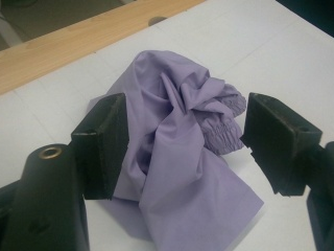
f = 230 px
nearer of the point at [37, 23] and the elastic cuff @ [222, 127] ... elastic cuff @ [222, 127]
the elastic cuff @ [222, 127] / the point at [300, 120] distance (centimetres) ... 14.8
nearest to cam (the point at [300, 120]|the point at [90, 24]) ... point at [300, 120]
